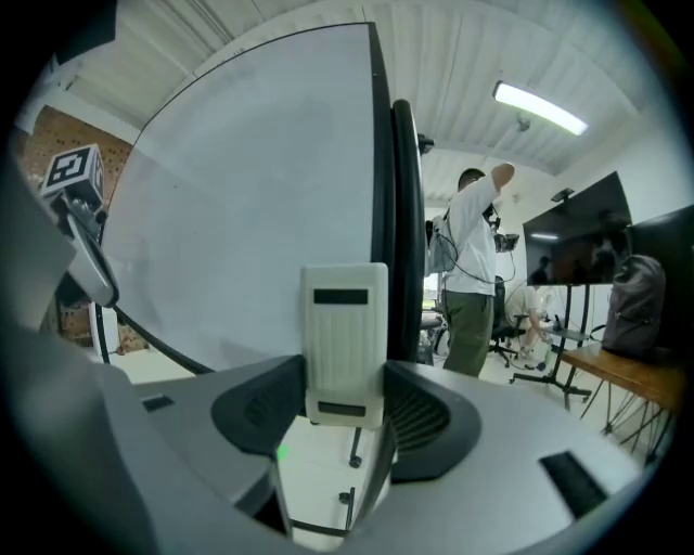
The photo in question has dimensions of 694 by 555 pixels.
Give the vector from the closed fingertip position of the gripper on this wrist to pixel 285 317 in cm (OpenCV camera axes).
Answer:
(-4.3, -1.7, 2.5)

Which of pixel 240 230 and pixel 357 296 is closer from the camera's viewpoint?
pixel 357 296

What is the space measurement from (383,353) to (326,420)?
6.7 centimetres

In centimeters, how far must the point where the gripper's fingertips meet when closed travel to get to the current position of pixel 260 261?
10.0

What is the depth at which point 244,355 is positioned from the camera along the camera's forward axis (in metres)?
0.136

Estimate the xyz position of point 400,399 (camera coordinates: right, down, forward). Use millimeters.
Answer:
(31, 71, 77)

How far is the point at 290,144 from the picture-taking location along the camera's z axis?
143 mm

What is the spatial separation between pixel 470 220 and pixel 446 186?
2889 mm

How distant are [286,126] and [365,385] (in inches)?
10.04

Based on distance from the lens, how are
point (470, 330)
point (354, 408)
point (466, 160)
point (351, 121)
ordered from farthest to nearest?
1. point (466, 160)
2. point (470, 330)
3. point (351, 121)
4. point (354, 408)

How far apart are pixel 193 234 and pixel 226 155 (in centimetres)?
10.5

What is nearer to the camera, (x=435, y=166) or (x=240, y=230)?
(x=240, y=230)

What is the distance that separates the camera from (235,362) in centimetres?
13.7

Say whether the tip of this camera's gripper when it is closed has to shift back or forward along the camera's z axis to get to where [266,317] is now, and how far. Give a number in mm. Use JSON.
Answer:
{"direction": "forward", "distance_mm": 28}

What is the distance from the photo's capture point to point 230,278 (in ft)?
0.468

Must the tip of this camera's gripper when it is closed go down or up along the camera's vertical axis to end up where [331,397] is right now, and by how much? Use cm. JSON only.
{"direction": "down", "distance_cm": 3.0}

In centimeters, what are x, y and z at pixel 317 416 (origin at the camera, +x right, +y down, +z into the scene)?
(-2.0, 10.4, 9.6)

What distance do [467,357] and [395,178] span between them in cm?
104.7

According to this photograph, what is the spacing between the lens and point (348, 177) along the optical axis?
125 millimetres

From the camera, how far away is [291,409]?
0.265ft

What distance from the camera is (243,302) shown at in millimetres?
139

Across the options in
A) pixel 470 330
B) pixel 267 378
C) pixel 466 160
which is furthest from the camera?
pixel 466 160

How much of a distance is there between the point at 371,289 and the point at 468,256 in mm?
920

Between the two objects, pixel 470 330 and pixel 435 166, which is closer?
pixel 470 330

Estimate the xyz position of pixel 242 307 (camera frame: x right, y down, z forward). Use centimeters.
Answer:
(-9.7, 3.1, 13.9)

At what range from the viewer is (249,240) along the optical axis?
0.464 feet

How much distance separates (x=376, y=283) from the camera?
9.6 centimetres
